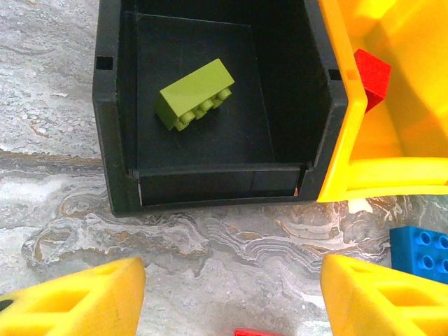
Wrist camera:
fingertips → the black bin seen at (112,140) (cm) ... 7.5
